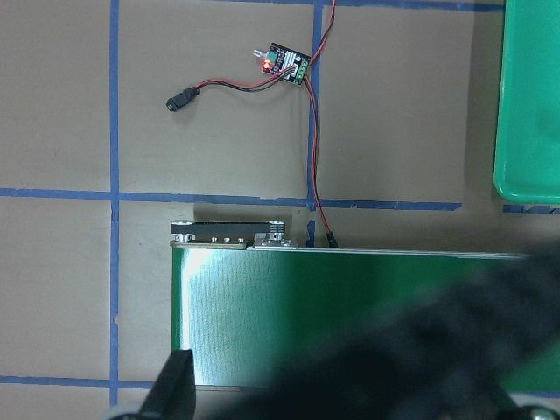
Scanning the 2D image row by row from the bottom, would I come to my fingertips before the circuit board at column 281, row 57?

yes

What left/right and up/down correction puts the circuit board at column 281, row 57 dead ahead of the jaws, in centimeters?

1.6 left / 20.2 up

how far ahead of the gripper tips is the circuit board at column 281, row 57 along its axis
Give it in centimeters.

34.1

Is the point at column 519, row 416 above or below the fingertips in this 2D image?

below

